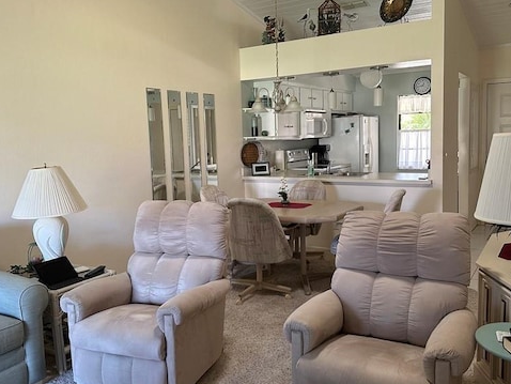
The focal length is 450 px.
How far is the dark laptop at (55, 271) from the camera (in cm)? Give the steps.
Endpoints: (38, 279), (73, 266)
Physical span ≈ 24.7 cm
Span in the image = sqrt((73 - 38)^2 + (279 - 266)^2) = 37 px
Distance from the camera = focal length * physical span / span in the image = 450 * 24.7 / 37 = 300.4 cm
